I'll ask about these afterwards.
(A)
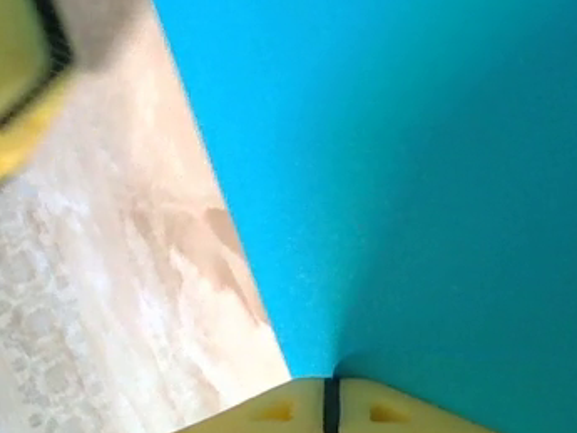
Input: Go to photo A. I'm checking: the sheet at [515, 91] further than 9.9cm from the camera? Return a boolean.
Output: false
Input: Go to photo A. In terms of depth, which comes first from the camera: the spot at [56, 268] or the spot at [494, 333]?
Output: the spot at [494, 333]
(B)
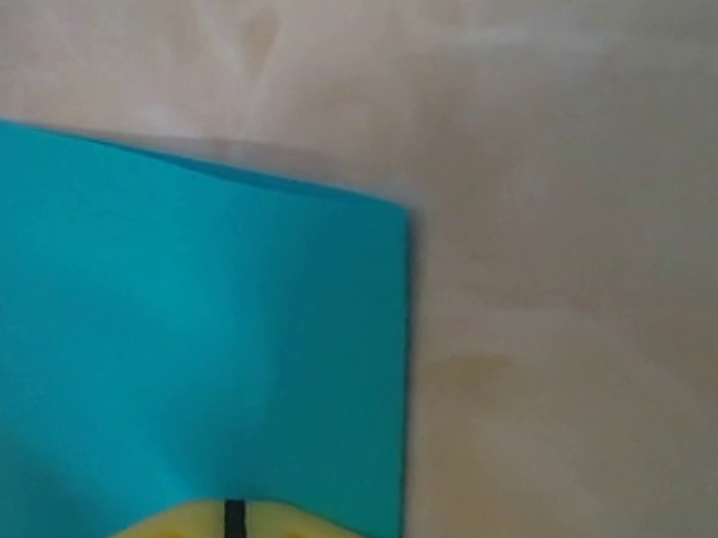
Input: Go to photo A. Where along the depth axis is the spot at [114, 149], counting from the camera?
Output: 14.2cm
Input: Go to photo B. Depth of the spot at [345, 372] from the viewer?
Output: 8.1cm
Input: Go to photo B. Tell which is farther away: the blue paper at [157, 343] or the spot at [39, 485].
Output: the spot at [39, 485]
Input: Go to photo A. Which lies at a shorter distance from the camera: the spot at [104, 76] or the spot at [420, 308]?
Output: the spot at [420, 308]
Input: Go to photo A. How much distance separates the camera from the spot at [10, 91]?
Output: 7.9cm
